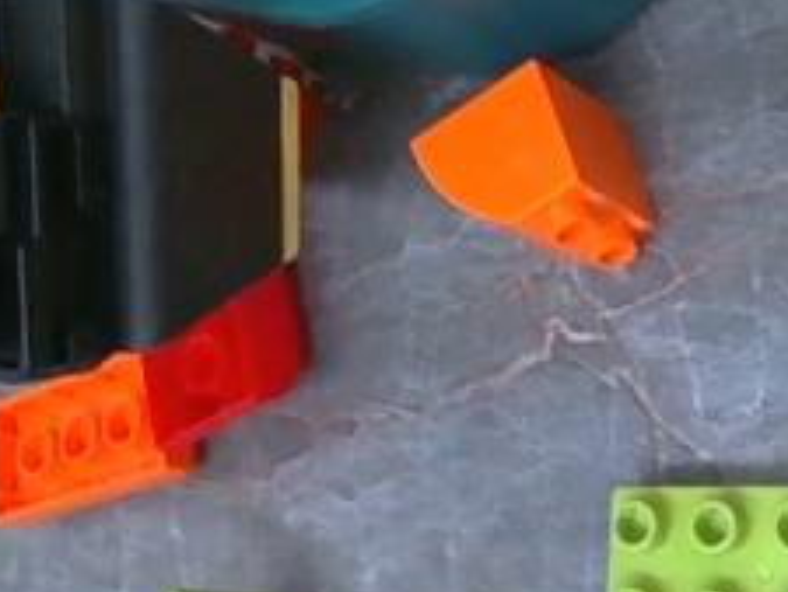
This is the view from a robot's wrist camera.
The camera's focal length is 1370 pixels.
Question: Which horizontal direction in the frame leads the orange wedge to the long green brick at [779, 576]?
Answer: Right

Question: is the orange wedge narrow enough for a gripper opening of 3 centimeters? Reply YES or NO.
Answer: NO

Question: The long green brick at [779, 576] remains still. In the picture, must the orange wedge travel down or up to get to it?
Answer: Down

